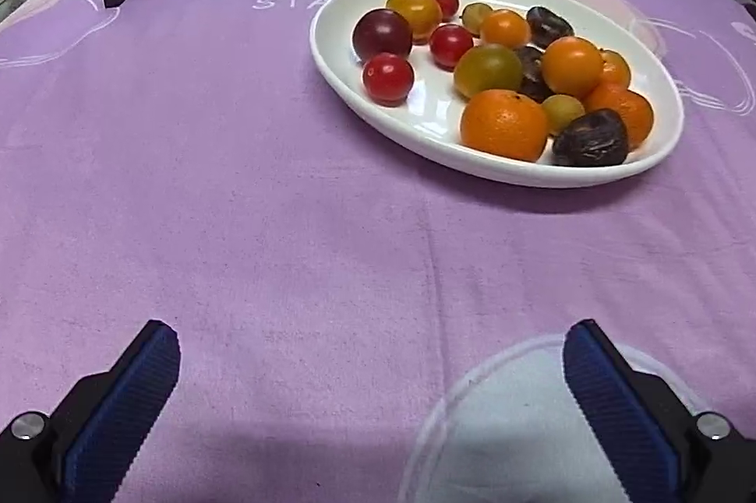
**After a horizontal mirror of the image, is the smooth orange fruit located at <500, 122> found to the left or right of the dark red fruit located at <383, 31>?
(A) right
(B) left**
B

**Which side of the smooth orange fruit located at <500, 122>, left or right in the image, would need padding to protect it from a sideways knock against the dark red fruit located at <383, 31>?
(A) right
(B) left**
B

